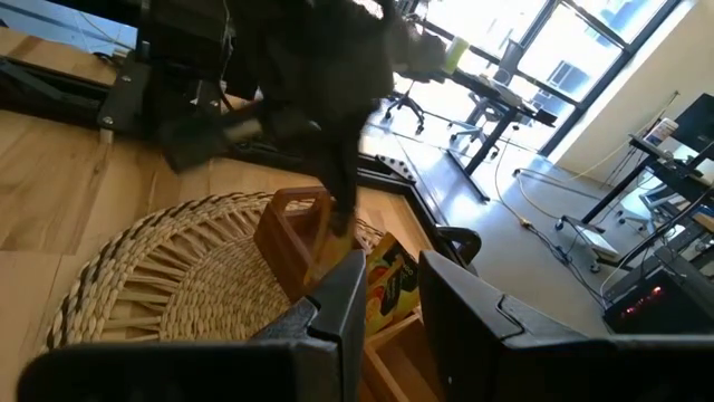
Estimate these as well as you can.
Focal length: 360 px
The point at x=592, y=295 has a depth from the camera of 2.55m.
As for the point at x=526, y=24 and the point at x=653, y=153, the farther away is the point at x=526, y=24.
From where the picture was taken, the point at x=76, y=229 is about 0.29m away.
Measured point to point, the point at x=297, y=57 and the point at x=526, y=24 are 4.38m apart.
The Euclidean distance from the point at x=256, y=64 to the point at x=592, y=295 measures 2.99m.
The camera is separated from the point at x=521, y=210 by 3.17m.
